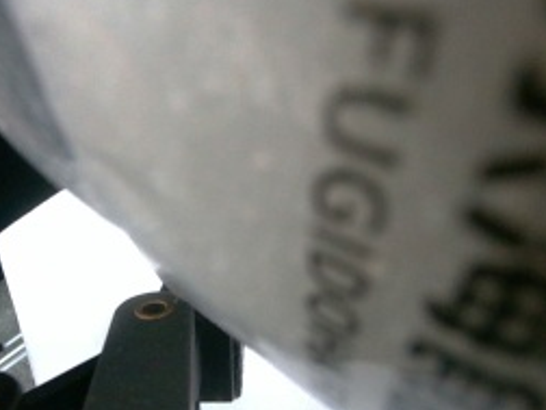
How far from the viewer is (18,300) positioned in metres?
0.312

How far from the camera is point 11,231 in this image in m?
0.358

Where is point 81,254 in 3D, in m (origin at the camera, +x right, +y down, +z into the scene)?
(-0.130, 0.034, 0.317)

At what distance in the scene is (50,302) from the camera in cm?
29.8

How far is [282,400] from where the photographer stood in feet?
0.678

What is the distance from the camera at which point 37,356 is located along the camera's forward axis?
0.274 metres

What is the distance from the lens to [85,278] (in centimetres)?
30.1

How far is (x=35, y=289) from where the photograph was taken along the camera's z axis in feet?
1.021

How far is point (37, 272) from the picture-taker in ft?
1.055

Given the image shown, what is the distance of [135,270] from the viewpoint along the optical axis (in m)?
0.290
